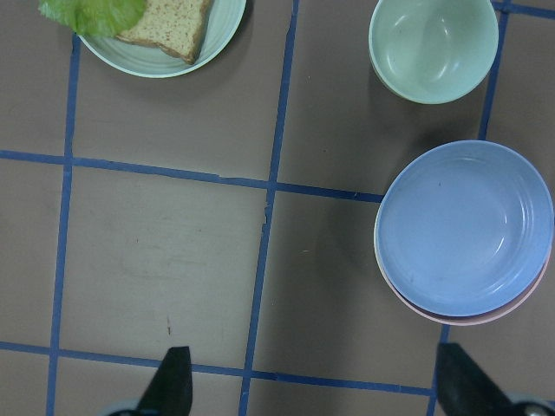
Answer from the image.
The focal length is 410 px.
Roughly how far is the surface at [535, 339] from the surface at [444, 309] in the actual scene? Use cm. 15.2 centimeters
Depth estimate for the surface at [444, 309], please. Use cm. 48.2 centimeters
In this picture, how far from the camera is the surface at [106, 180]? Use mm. 484 millimeters
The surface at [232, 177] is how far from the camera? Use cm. 48.6 centimeters
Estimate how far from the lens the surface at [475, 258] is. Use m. 0.492 meters
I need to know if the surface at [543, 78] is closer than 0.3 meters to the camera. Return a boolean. false
